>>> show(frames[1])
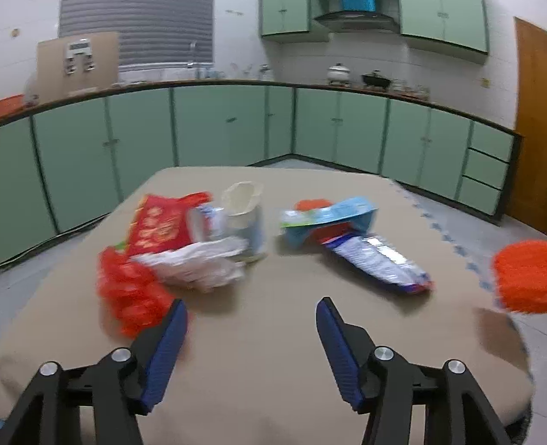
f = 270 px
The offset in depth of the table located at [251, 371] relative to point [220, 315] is -1.9 inches.
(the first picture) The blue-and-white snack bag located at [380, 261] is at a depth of 10.7 inches.
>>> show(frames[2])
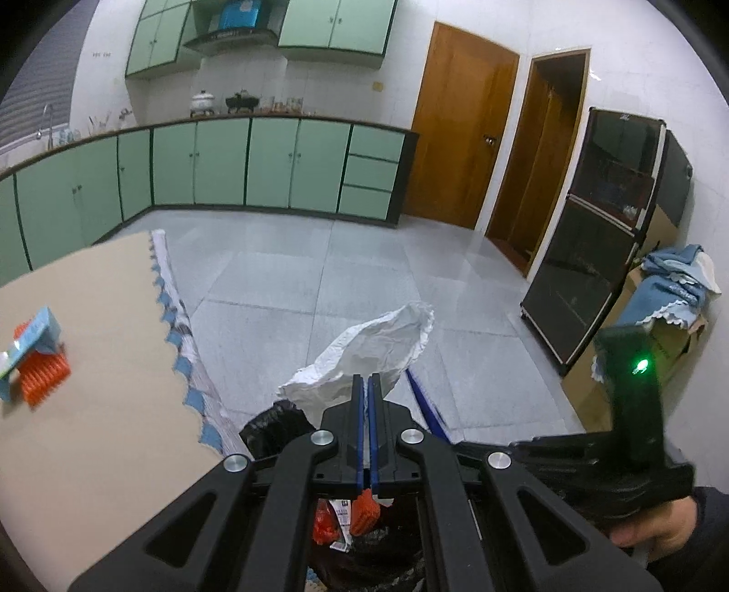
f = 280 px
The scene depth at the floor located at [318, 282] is 50.4 inches.
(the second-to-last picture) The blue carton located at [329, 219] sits 12.4 inches from the camera.
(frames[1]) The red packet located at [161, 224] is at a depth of 10.3 inches.
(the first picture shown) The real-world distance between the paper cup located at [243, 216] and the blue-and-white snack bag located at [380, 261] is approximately 6.1 inches.
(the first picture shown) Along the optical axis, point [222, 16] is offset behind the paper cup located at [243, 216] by 66.5 inches.
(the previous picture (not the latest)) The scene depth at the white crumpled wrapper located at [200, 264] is 8.4 inches.
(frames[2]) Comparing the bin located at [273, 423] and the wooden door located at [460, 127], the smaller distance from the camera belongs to the bin.
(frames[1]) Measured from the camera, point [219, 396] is 6.0 inches away.
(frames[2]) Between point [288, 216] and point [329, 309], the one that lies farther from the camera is point [288, 216].
